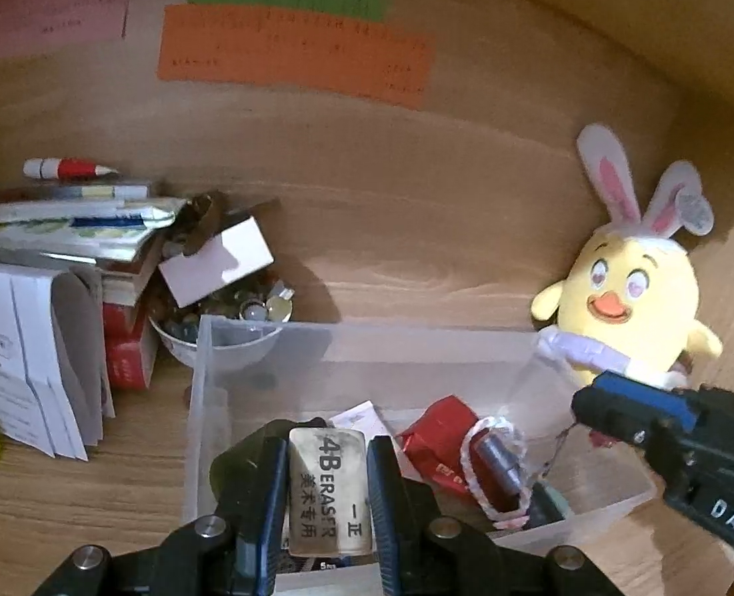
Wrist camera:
Give me the range from the camera to the point at 191,518. (Unit: centimetres)
around 12.3 cm
Give me the range from the camera to the point at 619,389. (Unit: centimetres)
around 16.9 cm
Give me the range from the camera to the point at 166,266. (Unit: centimetres)
around 24.6 cm
Give me the range from the camera to the point at 125,447. (Unit: centimetres)
around 22.1 cm
Give me the range from the camera to the point at 163,313. (Unit: centimetres)
around 26.0 cm
